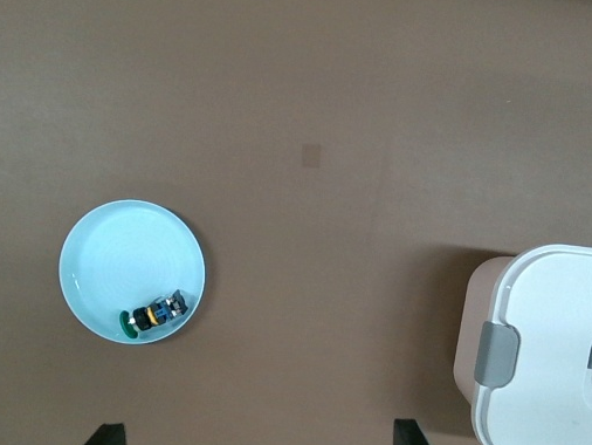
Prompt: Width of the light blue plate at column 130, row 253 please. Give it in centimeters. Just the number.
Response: 18.3

